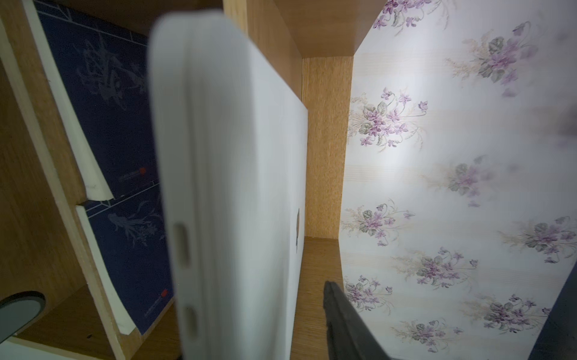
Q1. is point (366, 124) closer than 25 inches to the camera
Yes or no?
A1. yes

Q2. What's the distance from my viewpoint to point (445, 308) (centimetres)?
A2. roughly 54.8 centimetres

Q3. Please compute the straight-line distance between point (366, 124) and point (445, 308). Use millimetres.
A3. roughly 523 millimetres

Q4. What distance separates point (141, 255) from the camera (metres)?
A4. roughly 0.205 metres

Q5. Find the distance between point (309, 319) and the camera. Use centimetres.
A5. roughly 25.0 centimetres

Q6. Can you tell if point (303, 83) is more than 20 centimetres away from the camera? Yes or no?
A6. yes

